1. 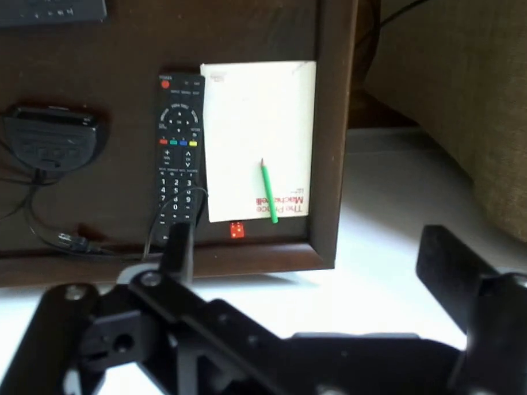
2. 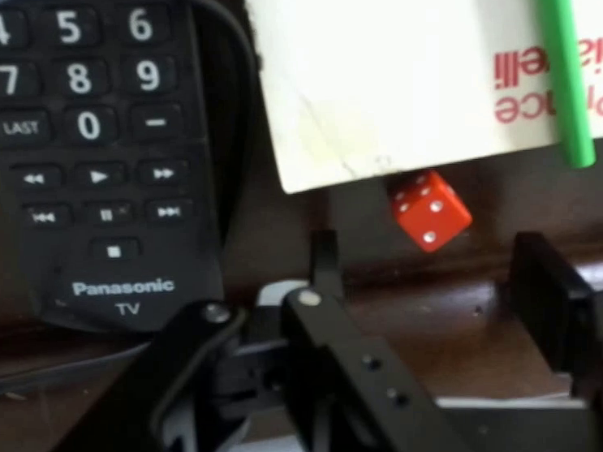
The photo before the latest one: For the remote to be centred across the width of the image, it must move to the right.
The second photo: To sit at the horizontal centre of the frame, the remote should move right.
